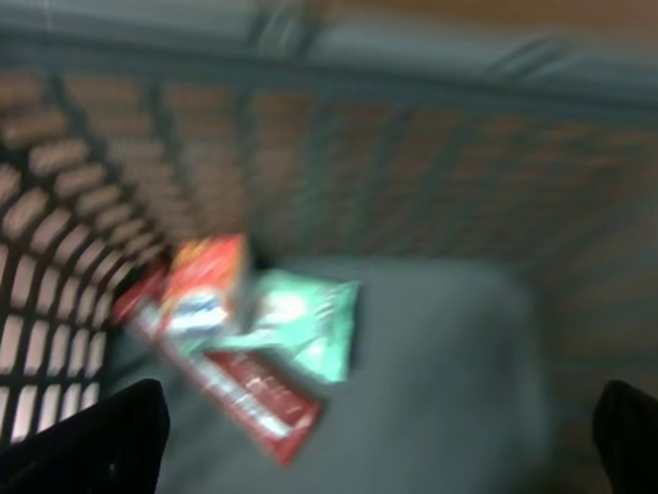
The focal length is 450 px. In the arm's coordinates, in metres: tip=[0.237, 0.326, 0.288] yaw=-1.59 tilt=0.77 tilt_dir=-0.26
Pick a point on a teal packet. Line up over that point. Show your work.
Teal packet: at (305, 306)
Going straight down, the gripper lands at: (302, 385)
Gap right in the image ≈ -0.001 m
Gap up in the image ≈ 0.059 m
Image right, in the arm's axes = (cos(yaw), sin(yaw)) = (cos(-1.59), sin(-1.59)) = (-0.019, -1.000)
Image up, in the arm's axes = (-sin(yaw), cos(yaw)) = (1.000, -0.019)
Move = gap right · image right + gap up · image up = -0.001 · (-0.019, -1.000) + 0.059 · (1.000, -0.019) = (0.059, 0.000) m
Goal = tip + move = (0.237, 0.326) + (0.059, 0.000) = (0.296, 0.326) m
Distance to move = √(0.059² + 0.000²) = 0.059 m
Lined up to begin with (within 0.02 m)? 0.059 ≥ 0.02, so no
